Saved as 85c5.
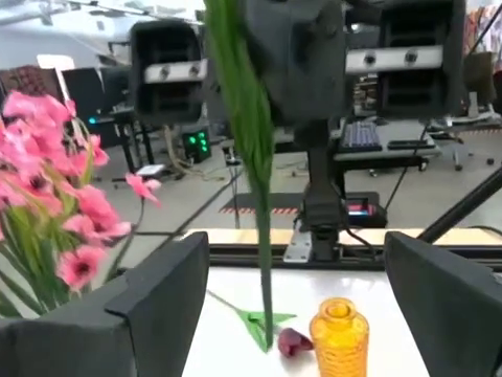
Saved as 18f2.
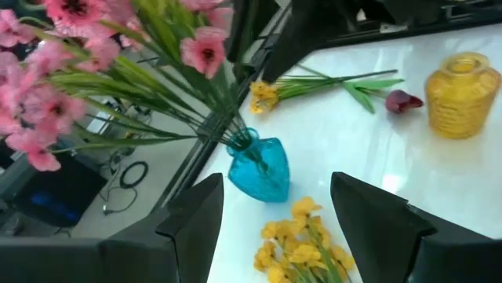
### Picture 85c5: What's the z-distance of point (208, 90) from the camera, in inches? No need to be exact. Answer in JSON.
{"estimate_in": 8}

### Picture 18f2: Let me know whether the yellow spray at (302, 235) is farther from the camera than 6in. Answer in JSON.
{"estimate": true}

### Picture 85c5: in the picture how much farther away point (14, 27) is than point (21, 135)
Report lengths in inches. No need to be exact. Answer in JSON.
{"estimate_in": 167}

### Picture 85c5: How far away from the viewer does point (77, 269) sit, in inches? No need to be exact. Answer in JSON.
{"estimate_in": 9}

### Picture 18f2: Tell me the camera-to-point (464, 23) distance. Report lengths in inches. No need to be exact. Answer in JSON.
{"estimate_in": 18}

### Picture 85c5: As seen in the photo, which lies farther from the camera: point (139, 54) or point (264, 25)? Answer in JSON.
{"estimate": "point (139, 54)"}

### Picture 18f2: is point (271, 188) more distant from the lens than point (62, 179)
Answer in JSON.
{"estimate": false}

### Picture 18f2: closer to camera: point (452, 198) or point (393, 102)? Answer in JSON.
{"estimate": "point (452, 198)"}

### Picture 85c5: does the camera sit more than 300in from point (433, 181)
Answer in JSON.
{"estimate": false}

